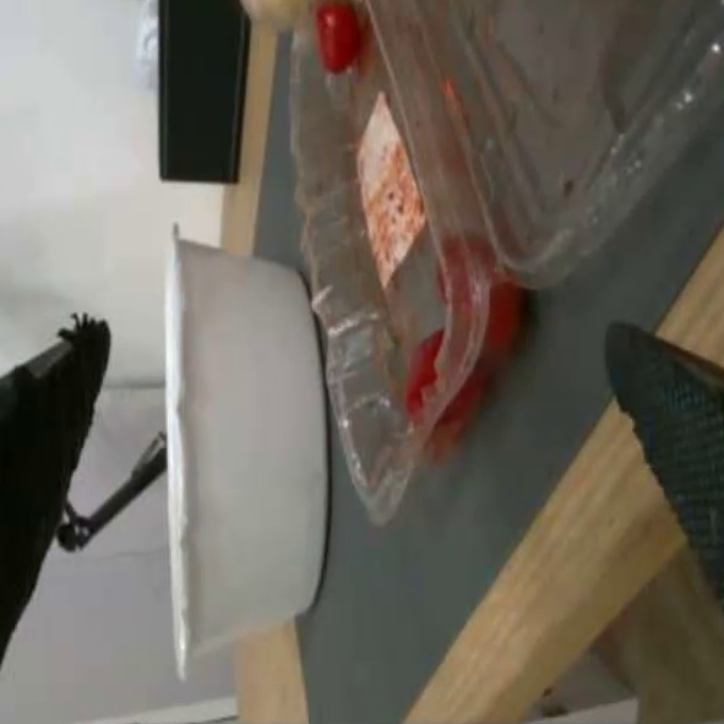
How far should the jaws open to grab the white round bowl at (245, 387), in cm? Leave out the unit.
9.3
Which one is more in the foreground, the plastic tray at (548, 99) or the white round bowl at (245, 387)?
plastic tray
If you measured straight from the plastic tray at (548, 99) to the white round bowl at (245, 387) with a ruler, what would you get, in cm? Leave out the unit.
21.9
